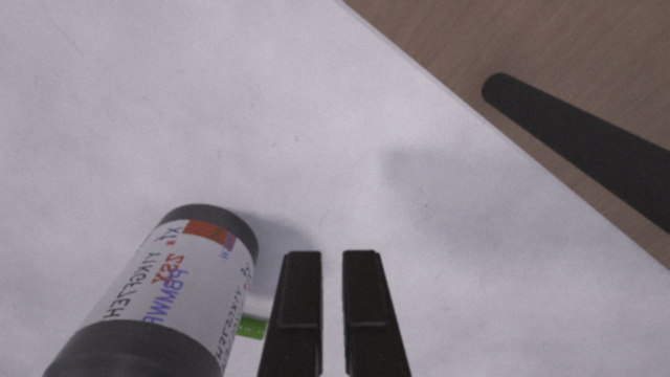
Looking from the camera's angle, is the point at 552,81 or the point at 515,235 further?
the point at 552,81

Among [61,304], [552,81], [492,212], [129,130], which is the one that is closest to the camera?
[129,130]

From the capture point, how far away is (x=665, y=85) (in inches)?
38.16

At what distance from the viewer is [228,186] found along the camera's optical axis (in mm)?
175

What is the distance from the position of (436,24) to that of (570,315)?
85.1cm

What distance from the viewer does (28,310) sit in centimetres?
22.2

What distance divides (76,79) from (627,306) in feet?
1.099

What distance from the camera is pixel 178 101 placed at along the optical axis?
0.500ft

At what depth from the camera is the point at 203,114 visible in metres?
0.156

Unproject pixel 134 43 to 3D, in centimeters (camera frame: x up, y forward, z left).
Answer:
(6.0, 14.0, 8.3)

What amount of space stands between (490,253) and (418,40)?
2.780 feet

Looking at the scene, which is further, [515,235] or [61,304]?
[61,304]

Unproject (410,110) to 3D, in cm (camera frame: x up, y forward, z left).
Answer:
(3.6, 15.5, -3.5)

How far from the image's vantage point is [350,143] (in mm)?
163

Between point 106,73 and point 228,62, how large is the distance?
54 mm

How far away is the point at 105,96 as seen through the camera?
0.152 metres

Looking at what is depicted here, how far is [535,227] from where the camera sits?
0.616 feet
